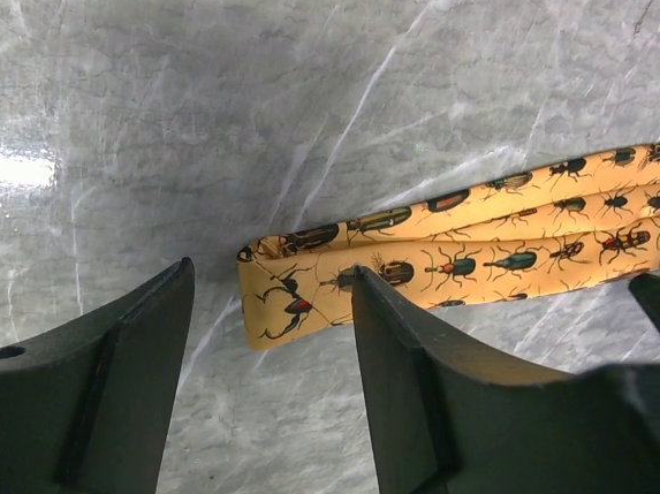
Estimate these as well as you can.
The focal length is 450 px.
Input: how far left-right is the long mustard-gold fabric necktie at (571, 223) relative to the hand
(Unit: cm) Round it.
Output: From here, 15cm right.
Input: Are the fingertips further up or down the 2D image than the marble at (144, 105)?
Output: The fingertips are further down in the 2D image.
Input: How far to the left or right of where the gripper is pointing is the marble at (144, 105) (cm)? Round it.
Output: Close to 4cm left.
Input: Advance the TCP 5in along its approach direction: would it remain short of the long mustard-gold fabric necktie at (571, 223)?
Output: no
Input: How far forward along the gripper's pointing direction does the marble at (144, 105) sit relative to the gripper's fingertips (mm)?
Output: 44mm more.
